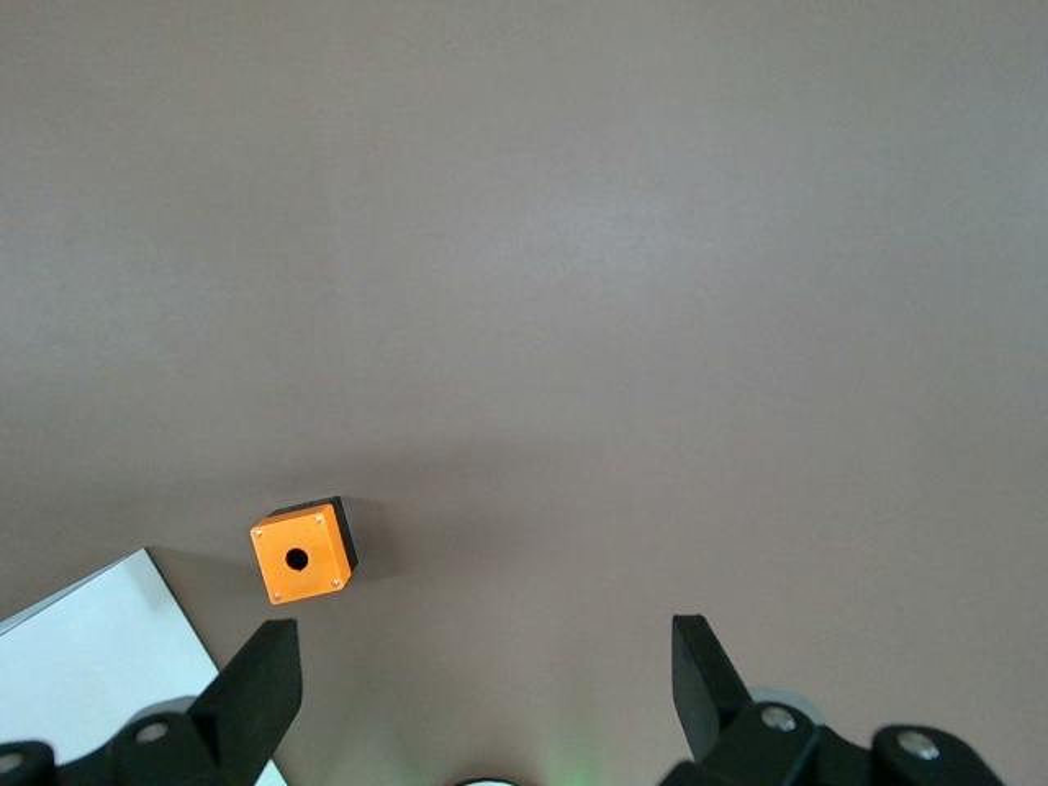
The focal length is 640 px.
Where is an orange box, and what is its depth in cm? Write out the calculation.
Location: (303, 541)
Edges: (259, 563), (351, 539)
Size in pixels = √((351 - 259)² + (563 - 539)²) = 95 px
Actual size ≈ 8.8 cm
Distance = focal length × actual size / size in pixels = 640 × 8.8 / 95 = 59.3 cm
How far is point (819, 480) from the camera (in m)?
0.67
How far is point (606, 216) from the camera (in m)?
0.63
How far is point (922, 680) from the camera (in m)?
0.69
